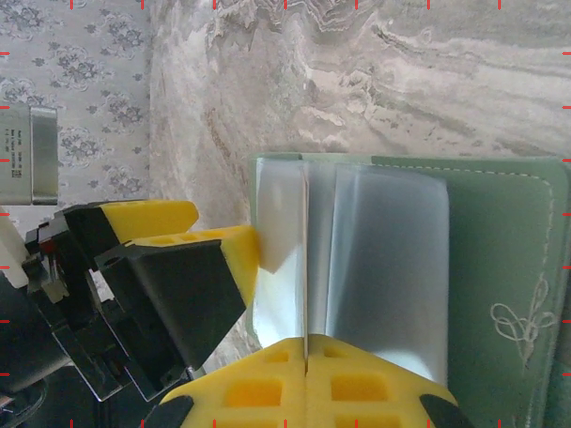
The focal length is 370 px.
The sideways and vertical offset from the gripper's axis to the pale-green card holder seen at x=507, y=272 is 4.5 cm to the right and 2.6 cm up.
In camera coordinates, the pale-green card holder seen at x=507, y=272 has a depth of 8.1 cm.
